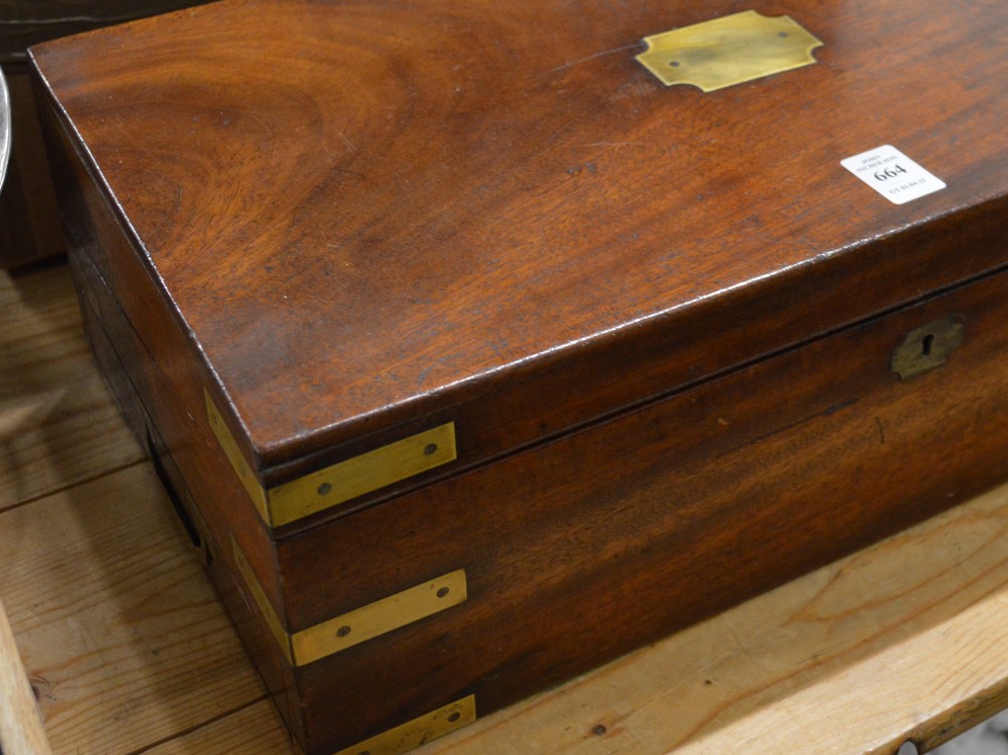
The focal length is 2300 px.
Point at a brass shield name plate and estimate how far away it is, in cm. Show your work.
Position in the image: (728, 51)
Opposite edges: (637, 61), (820, 40)
Size in pixels = √((820 - 637)² + (61 - 40)²) = 184 px
Physical size ≈ 6.9 cm
Distance = focal length × physical size / size in pixels = 2300 × 6.9 / 184 = 86.2 cm
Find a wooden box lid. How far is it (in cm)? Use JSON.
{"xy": [637, 191], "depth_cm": 80.1}
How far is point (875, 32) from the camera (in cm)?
88.7
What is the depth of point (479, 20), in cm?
87.9
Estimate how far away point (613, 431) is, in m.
0.77
